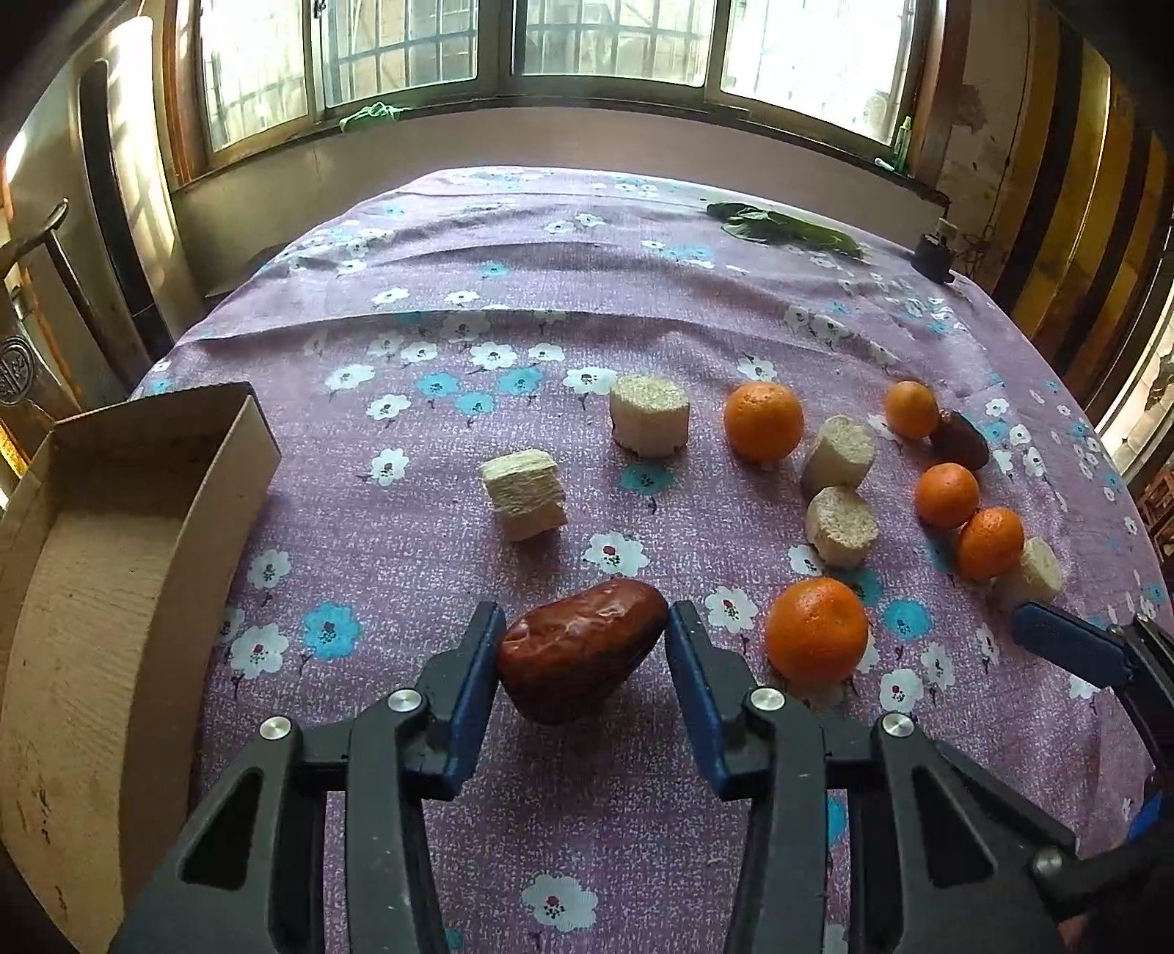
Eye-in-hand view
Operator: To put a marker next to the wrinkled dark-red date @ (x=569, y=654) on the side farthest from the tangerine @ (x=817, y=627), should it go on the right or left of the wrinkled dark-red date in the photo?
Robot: Left
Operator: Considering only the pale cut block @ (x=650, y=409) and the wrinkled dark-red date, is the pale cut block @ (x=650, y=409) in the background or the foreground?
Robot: The background
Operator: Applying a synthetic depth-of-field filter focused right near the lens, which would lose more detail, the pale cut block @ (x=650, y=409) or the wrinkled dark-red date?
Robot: The pale cut block
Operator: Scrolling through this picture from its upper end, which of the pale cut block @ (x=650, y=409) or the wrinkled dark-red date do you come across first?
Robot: The pale cut block
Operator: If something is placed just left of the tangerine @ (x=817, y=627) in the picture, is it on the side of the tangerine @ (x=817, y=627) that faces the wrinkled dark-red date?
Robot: Yes
